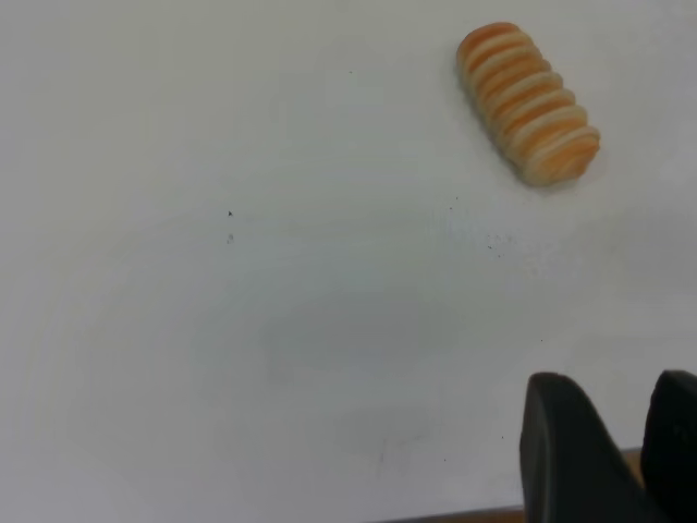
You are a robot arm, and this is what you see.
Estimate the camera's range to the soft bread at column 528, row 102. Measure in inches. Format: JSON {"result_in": 19.1}
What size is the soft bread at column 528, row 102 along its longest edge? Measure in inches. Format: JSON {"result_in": 5.6}
